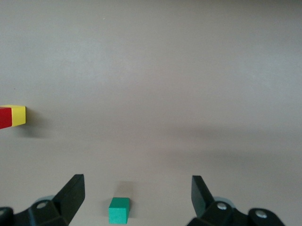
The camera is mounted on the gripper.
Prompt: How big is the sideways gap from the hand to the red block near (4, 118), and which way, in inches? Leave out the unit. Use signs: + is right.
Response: -13.6

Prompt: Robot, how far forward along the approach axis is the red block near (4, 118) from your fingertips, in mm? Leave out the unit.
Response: 285

